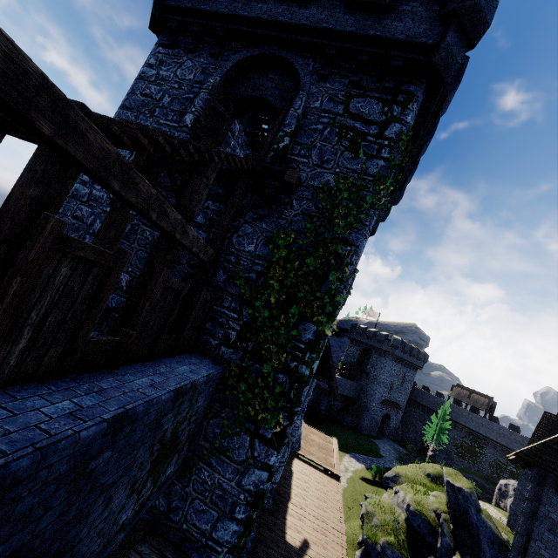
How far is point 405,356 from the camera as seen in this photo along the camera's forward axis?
51.0 m

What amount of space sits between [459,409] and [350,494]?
1452 inches

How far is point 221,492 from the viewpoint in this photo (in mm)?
6680

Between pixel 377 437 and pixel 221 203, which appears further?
pixel 377 437

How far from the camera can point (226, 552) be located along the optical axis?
641cm

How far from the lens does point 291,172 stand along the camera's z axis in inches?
292

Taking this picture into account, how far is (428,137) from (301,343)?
1125cm

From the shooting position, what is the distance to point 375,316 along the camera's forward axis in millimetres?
55156

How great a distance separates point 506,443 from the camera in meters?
43.4

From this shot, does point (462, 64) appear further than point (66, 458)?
Yes

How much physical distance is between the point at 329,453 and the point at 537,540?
9091mm

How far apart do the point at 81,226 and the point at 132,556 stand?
887 centimetres

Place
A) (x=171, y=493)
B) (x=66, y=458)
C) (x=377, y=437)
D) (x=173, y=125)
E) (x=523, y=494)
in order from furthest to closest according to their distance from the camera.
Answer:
(x=377, y=437) > (x=523, y=494) > (x=173, y=125) > (x=171, y=493) > (x=66, y=458)

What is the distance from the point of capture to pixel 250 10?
929 centimetres

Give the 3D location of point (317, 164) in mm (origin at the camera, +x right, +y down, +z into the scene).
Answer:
(1134, -3352, 8156)

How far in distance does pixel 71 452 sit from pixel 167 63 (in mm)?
12199

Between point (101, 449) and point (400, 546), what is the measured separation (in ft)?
59.7

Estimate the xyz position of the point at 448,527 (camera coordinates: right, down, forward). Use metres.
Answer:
(8.46, 12.41, 13.91)

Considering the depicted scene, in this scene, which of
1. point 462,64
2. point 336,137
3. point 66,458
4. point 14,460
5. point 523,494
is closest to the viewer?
point 14,460

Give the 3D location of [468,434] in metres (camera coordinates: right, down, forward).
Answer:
(32.50, 26.67, 47.81)

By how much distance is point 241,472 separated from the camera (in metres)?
6.70

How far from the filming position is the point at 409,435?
5481 cm

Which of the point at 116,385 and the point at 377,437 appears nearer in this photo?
the point at 116,385
